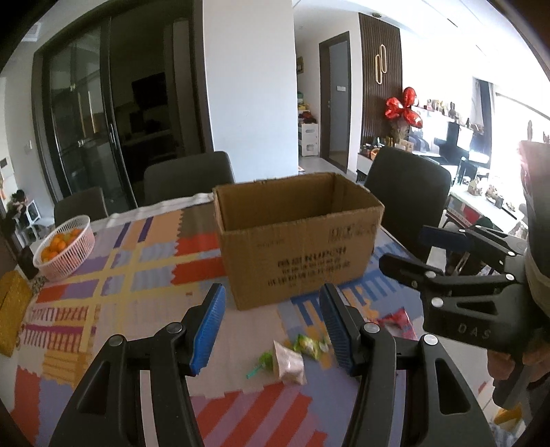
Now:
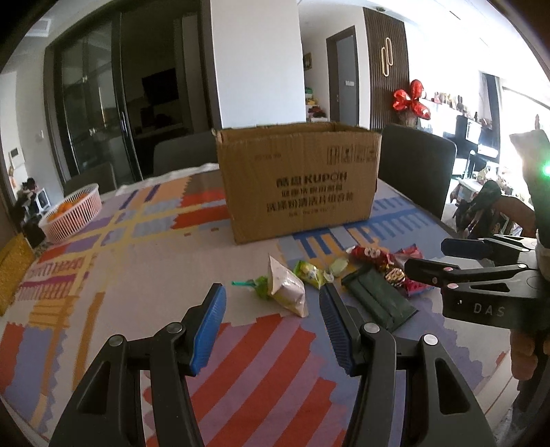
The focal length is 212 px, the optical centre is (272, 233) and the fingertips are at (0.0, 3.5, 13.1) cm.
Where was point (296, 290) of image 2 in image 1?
[297, 369]
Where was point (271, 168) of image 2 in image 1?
[273, 252]
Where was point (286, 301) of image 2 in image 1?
[288, 377]
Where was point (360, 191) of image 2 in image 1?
[357, 259]
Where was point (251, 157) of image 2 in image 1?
[254, 245]
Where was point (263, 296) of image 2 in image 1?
[269, 369]
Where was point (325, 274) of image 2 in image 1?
[320, 344]
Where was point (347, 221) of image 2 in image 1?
[342, 282]
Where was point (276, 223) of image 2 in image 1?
[276, 293]
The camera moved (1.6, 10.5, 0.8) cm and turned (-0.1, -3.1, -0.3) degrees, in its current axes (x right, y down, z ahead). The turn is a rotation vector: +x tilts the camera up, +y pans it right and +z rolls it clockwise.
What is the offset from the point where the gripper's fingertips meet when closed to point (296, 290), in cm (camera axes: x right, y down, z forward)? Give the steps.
Match in image 1: (297, 369)
Lens distortion: too large to triangulate
Depth ~ 20.2 cm
Right of the camera ~ 2.4 cm
Down from the camera ~ 5.6 cm
Offset = (right, down, depth) - fingertips = (2.4, 5.6, 20.2) - (0.0, 3.5, 13.1) = (2.4, 2.1, 7.1) cm
Between the fingers? no
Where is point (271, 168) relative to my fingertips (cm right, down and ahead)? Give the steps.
Match in image 1: (273, 252)
Lens distortion: small
With the camera's turn undone = (273, 252) rotated by (0.1, 3.1, 0.3) degrees = (284, 252)
Shift in y = 252 - 168 = 84 px
Pixels from centre = 252 - 233 = 19 px
Depth = (focal length * move down - pixels from centre * move ahead) / shift = (212 * 10.5 - 19 * 0.8) / 84 = (2226 - 15.2) / 84 = 2210.8 / 84 = 26.3 cm
Right of the camera ~ -0.1 cm
Down from the camera ~ -8.4 cm
Offset = (right, down, depth) - fingertips = (-0.1, -8.4, 26.3) - (0.0, 3.5, 13.1) = (-0.1, -11.9, 13.2) cm
Between the fingers? no
